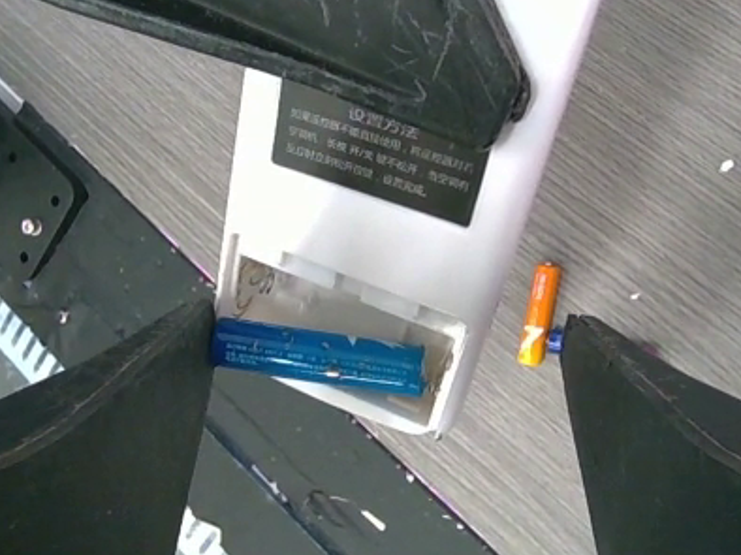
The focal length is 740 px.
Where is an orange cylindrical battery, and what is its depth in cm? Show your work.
Pixel: (542, 300)
Edge pixels: (530, 366), (549, 264)
Apparent span = sqrt((549 - 530)**2 + (366 - 264)**2) = 104 px
Real span ~ 4.3 cm
Distance from the camera = focal length * real span / apparent span = 740 * 4.3 / 104 = 30.6 cm
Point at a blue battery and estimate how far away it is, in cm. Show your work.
Pixel: (330, 358)
Edge pixels: (214, 342), (422, 372)
Apparent span = sqrt((422 - 214)**2 + (372 - 342)**2) = 210 px
Real span ~ 4.0 cm
Distance from the camera = focal length * real span / apparent span = 740 * 4.0 / 210 = 14.1 cm
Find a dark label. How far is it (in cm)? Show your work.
Pixel: (330, 140)
Edge pixels: (278, 121), (478, 188)
Apparent span = sqrt((478 - 278)**2 + (188 - 121)**2) = 211 px
Real span ~ 3.6 cm
Distance from the camera = focal length * real span / apparent span = 740 * 3.6 / 211 = 12.6 cm
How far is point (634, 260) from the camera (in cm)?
29.8
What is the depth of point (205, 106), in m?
0.371
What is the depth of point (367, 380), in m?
0.137
